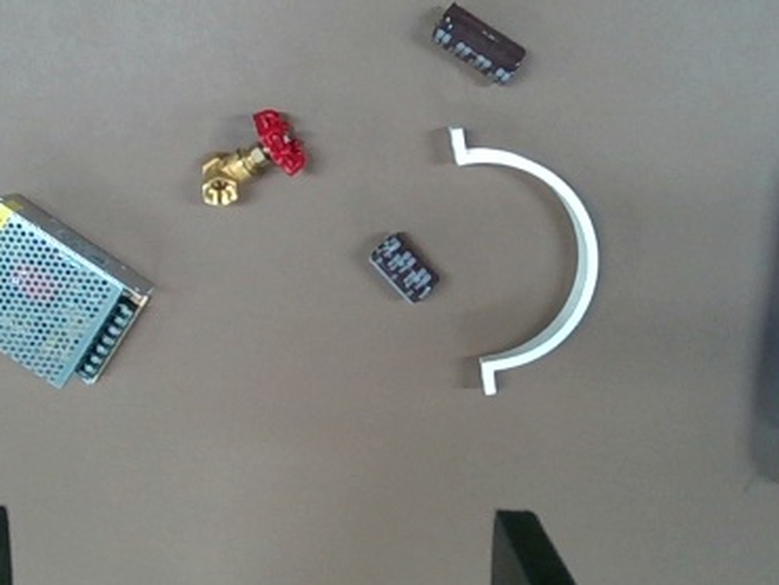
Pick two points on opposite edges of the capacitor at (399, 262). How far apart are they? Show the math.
Physical size ≈ 5.2 cm
Edges: (378, 241), (429, 292)
Size in the image = √((429 − 378)² + (292 − 241)²) = 72 px
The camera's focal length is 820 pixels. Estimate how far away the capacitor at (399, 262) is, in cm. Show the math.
Depth = focal length × physical size / size in the image = 820 × 5.2 / 72 = 59.2 cm
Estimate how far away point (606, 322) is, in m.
0.615
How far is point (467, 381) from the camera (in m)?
0.632
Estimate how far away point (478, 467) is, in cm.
64.4
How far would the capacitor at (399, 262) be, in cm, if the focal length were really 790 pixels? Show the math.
Depth = focal length × physical size / size in the image = 790 × 5.2 / 72 = 57.1 cm
